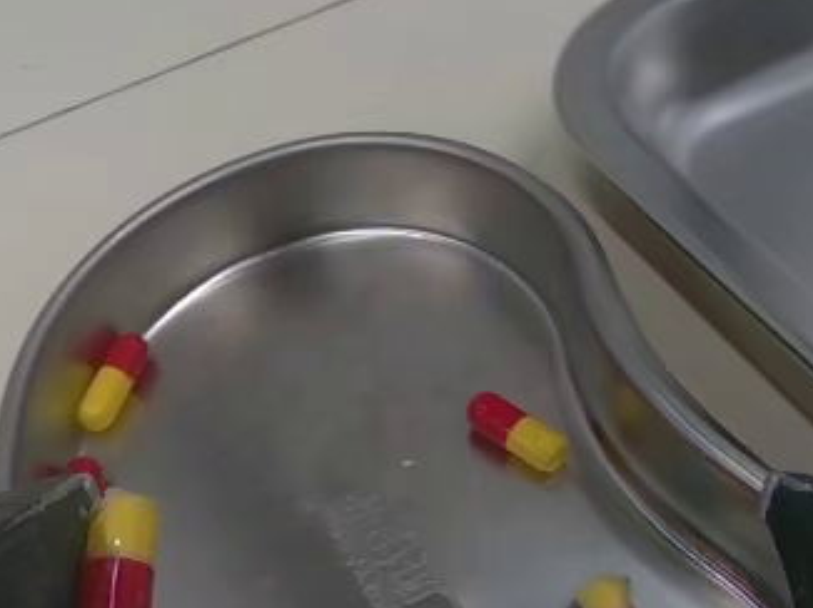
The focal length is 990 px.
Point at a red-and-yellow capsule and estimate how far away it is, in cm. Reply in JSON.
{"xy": [500, 422], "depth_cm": 16.6}
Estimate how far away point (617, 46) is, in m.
0.195
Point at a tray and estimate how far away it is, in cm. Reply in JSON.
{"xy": [365, 579], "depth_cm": 15.6}
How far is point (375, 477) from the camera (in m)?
0.167
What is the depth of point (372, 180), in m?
0.193
